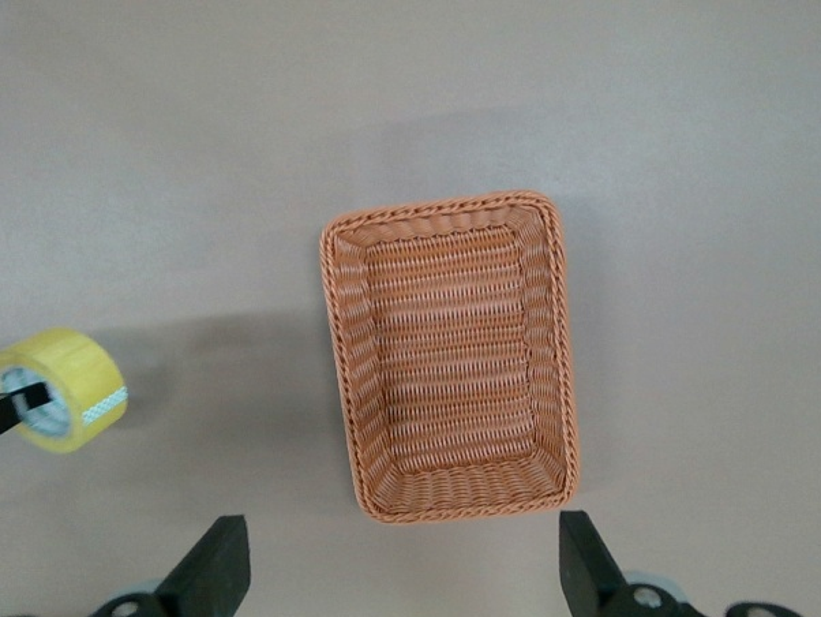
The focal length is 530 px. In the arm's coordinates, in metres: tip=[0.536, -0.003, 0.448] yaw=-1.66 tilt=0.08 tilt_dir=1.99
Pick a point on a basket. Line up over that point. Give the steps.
Basket: at (446, 292)
Where the gripper would land: (454, 322)
Error right in the picture ≈ -0.009 m
Error up in the picture ≈ 0.032 m
Picture right, in the arm's axes = (cos(yaw), sin(yaw)) = (cos(-1.66), sin(-1.66)) = (-0.089, -0.996)
Picture up, in the arm's axes = (-sin(yaw), cos(yaw)) = (0.996, -0.089)
Move = error right · picture right + error up · picture up = -0.009 · (-0.089, -0.996) + 0.032 · (0.996, -0.089) = (0.033, 0.006) m
Goal = tip + move = (0.536, -0.003) + (0.033, 0.006) = (0.569, 0.003) m
Distance to move = √(0.033² + 0.006²) = 0.034 m
Lined up to begin with (within 0.02 m)? 0.034 ≥ 0.02, so no
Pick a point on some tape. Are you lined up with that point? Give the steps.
Tape: at (62, 358)
Where the gripper would land: (454, 322)
Error right in the picture ≈ -0.307 m
Error up in the picture ≈ -0.001 m
Picture right, in the arm's axes = (cos(yaw), sin(yaw)) = (cos(-1.66), sin(-1.66)) = (-0.089, -0.996)
Picture up, in the arm's axes = (-sin(yaw), cos(yaw)) = (0.996, -0.089)
Move = error right · picture right + error up · picture up = -0.307 · (-0.089, -0.996) + (-0.001) · (0.996, -0.089) = (0.026, 0.306) m
Goal = tip + move = (0.536, -0.003) + (0.026, 0.306) = (0.562, 0.303) m
Distance to move = √(0.026² + 0.306²) = 0.307 m
Lined up (within 0.02 m)? 0.307 ≥ 0.02, so no
